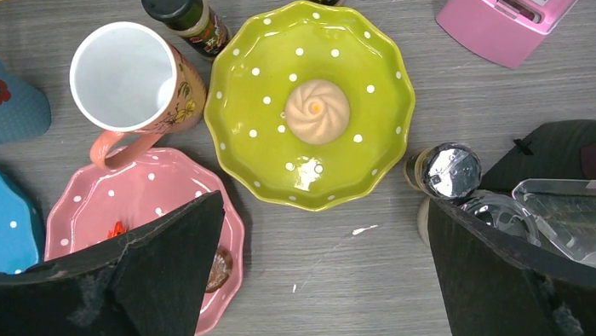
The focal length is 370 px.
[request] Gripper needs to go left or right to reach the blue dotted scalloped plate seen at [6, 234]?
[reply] Left
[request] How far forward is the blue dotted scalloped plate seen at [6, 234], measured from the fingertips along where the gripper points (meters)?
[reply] 0.095 m
